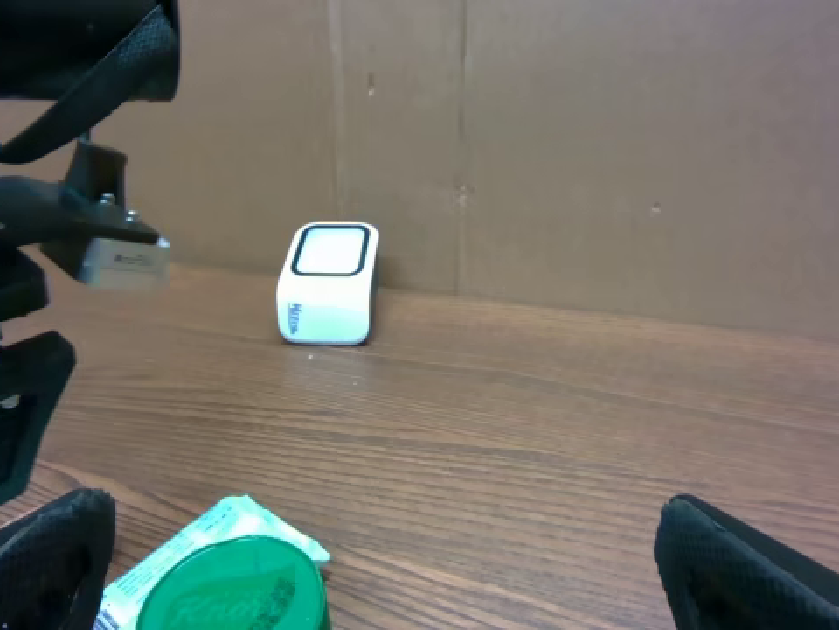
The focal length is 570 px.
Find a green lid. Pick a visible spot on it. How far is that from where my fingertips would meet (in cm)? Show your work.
Where the fingertips would meet: pixel (387, 521), depth: about 9.5 cm
Green lid: pixel (243, 585), depth: about 20.9 cm
Forward = object depth - fingertip depth = 20.9 - 9.5 = 11.4 cm
Right of the fingertips: about -5.3 cm
Down from the fingertips: about 6.6 cm
Distance = sqrt(forward^2 + right^2 + down^2) = sqrt(11.4^2 + (-5.3)^2 + 6.6^2) = 14.2 cm
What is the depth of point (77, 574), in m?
0.085
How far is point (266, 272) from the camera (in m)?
0.743
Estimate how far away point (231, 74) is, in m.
0.654
